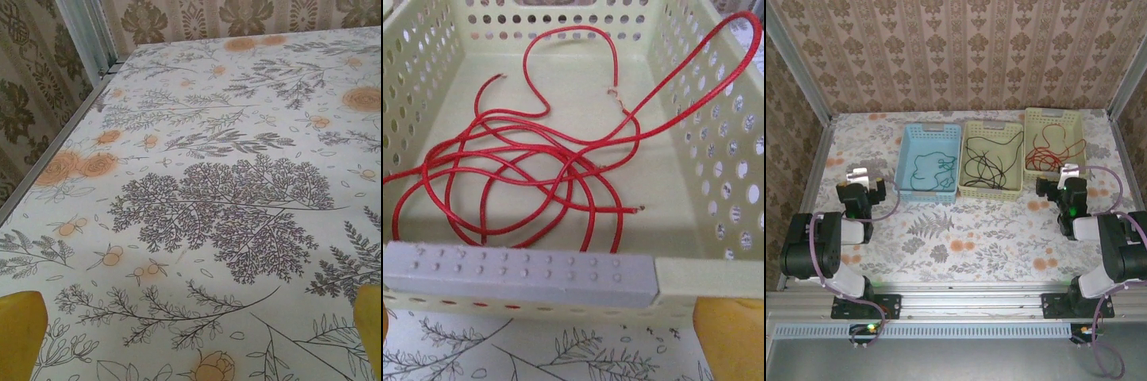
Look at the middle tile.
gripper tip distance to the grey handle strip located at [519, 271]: 1.7 centimetres
